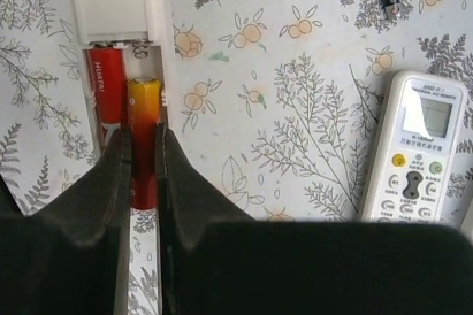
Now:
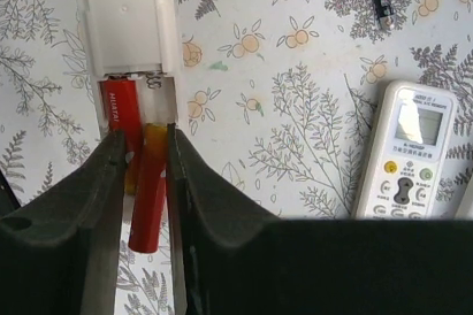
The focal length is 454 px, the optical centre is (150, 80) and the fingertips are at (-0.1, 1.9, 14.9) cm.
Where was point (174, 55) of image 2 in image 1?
[161, 23]
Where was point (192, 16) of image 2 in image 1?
[192, 5]
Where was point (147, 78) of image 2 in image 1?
[134, 47]
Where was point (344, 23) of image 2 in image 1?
[349, 12]
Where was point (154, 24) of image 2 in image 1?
out of view
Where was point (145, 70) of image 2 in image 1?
[131, 39]
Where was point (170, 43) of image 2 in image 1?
[157, 9]
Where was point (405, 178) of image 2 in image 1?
[414, 172]
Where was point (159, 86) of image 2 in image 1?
[145, 56]
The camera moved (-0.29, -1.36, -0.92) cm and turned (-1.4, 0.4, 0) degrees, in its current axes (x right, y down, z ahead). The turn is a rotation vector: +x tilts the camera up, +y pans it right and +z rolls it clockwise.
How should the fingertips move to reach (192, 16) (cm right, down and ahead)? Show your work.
In image 1: (192, 5)
Lens distortion: small
With the camera's turn undone = (192, 5) rotated by (1.4, -0.4, 0) degrees = (189, -6)
Parallax in y = -6 − 16 = -22 px
Pixels from centre = -6 − 80 = -86 px
Depth = (focal length × move down − pixels from centre × move ahead) ÷ parallax = (454 × (-1.36) − (-86) × (-0.92)) ÷ (-22) = (-617.44 − 79.12) ÷ (-22) = -696.56 ÷ (-22) = 31.7 cm
Right of the camera = (x − centre x) × depth ÷ focal length = (192 − 150) × 31.7 ÷ 454 = 2.9 cm
Down from the camera = (y − centre y) × depth ÷ focal length = (16 − 80) × 31.7 ÷ 454 = -4.5 cm
From the fingertips = (right, down, depth) − fingertips = (2.9, -4.5, 31.7) − (-0.1, 1.9, 14.9) = (3.0, -6.4, 16.8) cm
Between the fingers? no
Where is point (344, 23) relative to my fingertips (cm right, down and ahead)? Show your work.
In image 1: (349, 12)
Lens distortion: small
With the camera's turn undone = (349, 12) rotated by (1.4, -0.4, 0) degrees = (346, 1)
Parallax in y = 1 − 23 = -22 px
Pixels from centre = 1 − 80 = -79 px
Depth = (focal length × move down − pixels from centre × move ahead) ÷ parallax = (454 × (-1.36) − (-79) × (-0.92)) ÷ (-22) = (-617.44 − 72.68) ÷ (-22) = -690.12 ÷ (-22) = 31.4 cm
Right of the camera ≈ 13.6 cm
Down from the camera ≈ -4.0 cm
From the fingertips = (right, down, depth) − fingertips = (13.6, -4.0, 31.4) − (-0.1, 1.9, 14.9) = (13.7, -5.9, 16.5) cm
Between the fingers? no
